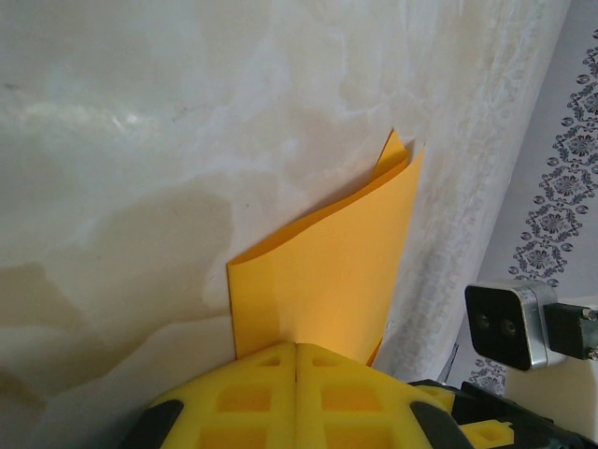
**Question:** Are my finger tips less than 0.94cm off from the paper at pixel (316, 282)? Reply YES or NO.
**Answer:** NO

